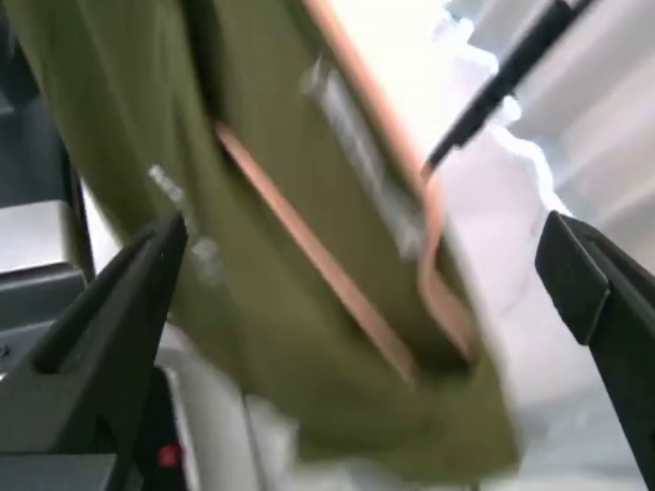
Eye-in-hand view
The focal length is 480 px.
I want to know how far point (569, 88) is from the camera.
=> It's roughly 1.3 m from the lens.
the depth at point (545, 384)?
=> The camera is 1.2 m from point (545, 384).
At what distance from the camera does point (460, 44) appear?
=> I'd say 1.6 m.
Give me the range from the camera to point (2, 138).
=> The depth is 0.4 m.
